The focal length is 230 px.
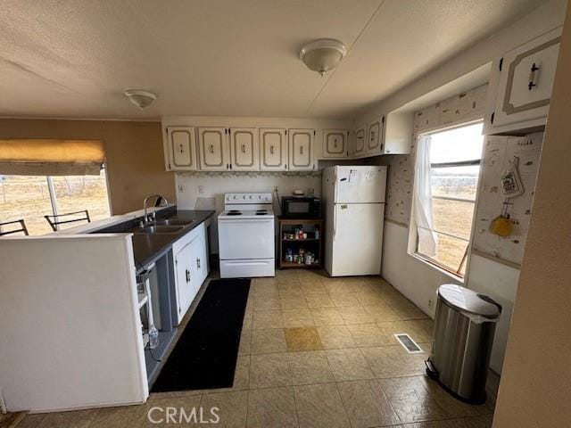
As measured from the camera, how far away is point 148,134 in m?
3.43

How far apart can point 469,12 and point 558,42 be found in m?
0.42

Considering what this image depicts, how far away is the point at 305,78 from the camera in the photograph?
2004 millimetres

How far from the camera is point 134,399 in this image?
1424 millimetres

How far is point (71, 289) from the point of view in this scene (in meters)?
1.28

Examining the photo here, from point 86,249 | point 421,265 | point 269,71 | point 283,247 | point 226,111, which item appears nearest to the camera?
point 86,249

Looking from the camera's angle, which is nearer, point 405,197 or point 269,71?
point 269,71

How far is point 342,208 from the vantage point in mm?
3012

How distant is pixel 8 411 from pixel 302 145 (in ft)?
11.4

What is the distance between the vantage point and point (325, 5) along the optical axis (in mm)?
1161

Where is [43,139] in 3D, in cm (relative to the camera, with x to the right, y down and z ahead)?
(-340, -104, 322)

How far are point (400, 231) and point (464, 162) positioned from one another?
1.05 meters

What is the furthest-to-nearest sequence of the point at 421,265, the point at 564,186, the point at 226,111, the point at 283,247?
the point at 283,247
the point at 226,111
the point at 421,265
the point at 564,186

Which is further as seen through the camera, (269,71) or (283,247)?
(283,247)

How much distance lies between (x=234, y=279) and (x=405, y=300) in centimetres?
213

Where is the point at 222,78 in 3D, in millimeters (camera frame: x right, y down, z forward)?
(-541, -1171, 1979)

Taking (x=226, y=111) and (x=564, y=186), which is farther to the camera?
(x=226, y=111)

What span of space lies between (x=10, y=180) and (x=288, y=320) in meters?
4.33

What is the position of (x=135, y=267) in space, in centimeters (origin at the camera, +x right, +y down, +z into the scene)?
(-87, 31, 133)

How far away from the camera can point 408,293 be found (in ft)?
8.63

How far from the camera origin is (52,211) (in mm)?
3400

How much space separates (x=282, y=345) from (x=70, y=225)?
3.69 metres

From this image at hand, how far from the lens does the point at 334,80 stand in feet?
6.80
